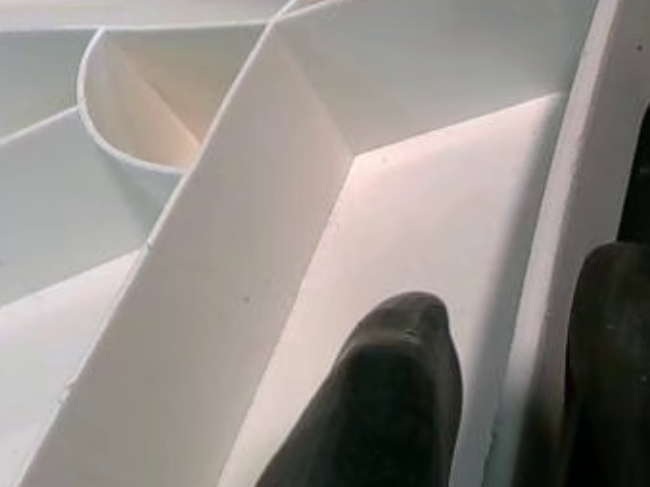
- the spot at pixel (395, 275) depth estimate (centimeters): 13
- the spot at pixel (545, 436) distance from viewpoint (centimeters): 8
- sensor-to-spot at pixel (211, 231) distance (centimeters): 14
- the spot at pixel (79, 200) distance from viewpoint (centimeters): 15
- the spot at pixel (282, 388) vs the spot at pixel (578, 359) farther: spot at pixel (282, 388)
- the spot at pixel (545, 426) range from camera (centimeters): 8
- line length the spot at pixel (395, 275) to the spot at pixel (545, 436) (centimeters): 5
